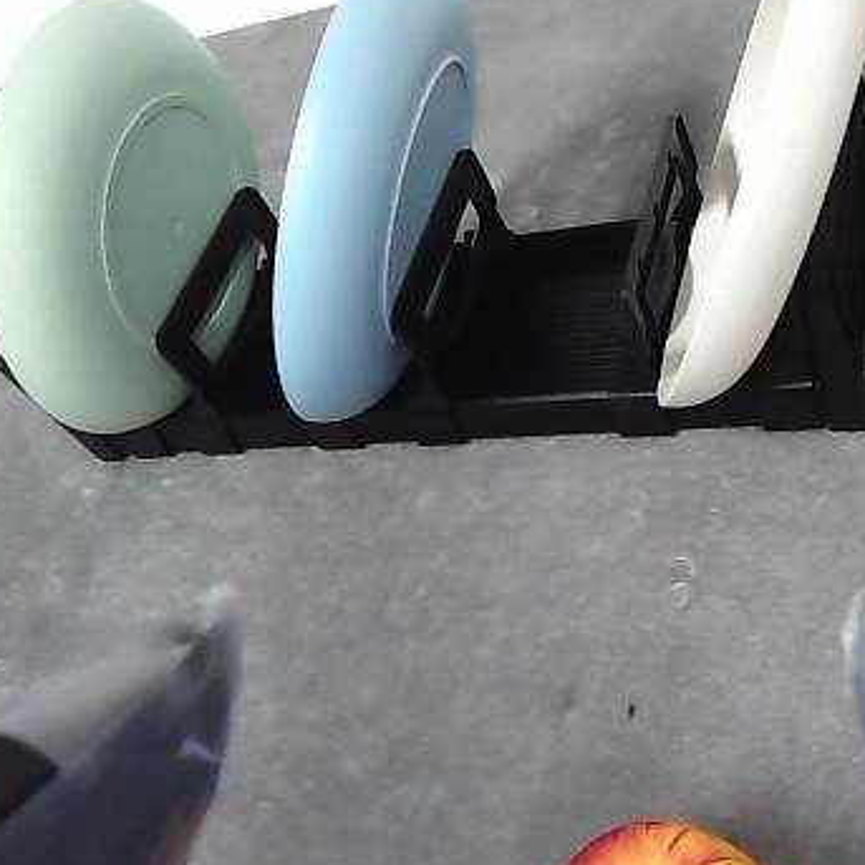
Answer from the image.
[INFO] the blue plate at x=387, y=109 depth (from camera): 0.398m
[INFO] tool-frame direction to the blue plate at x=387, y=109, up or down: up
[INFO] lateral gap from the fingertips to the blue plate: 0.056m left
